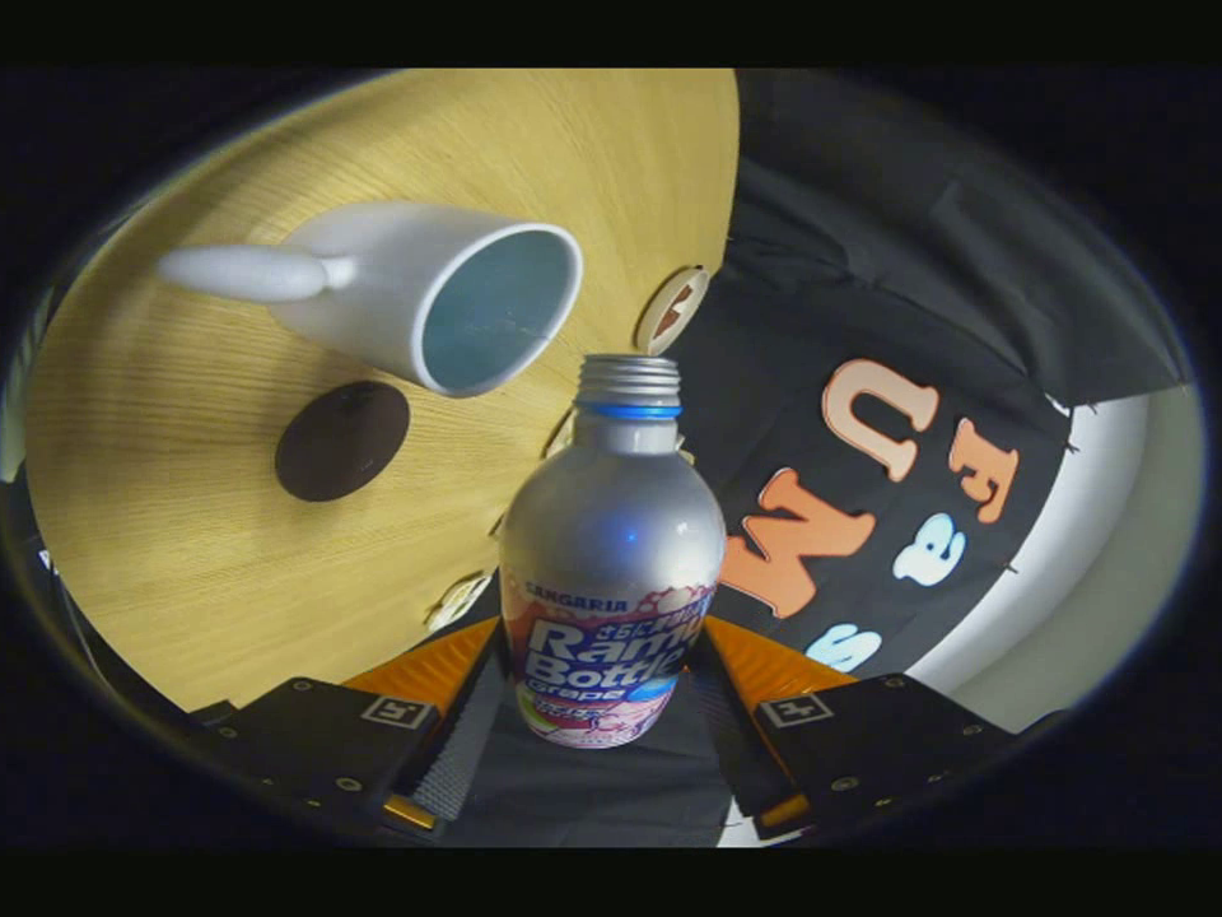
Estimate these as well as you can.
> If you slide a sheet of paper down over the printed photo from its top edge, which of the bottle at (612, 520) or the white mug at (420, 284) gets hidden first?
The white mug.
> To put the white mug at (420, 284) on the opposite side of the bottle at (612, 520) in the camera's view, should it be moved right or left?
Right.
> Turning the picture a quarter turn counterclockwise, is the bottle at (612, 520) then above or below the white mug at (420, 284)?
Above.
> Would the dark round coaster at (348, 431) sit on the right once the photo is rotated through 180 degrees?
Yes.
